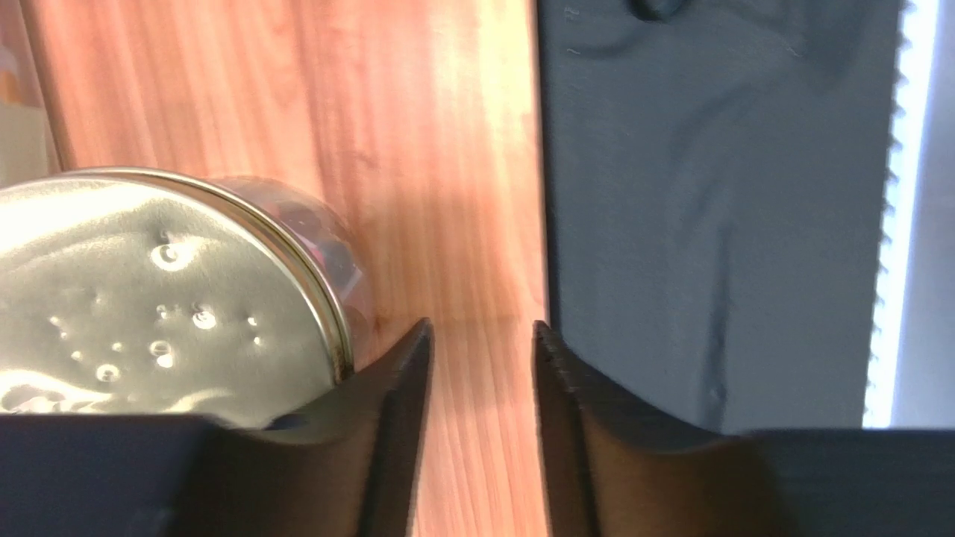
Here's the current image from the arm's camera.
Q: Relative to my fingertips, how far to the side is the gold lid at (146, 303)? I need it in millimeters. Use a full sentence.
A: For the fingers to line up with the gold lid at (146, 303), the hand should shift 67 millimeters to the left.
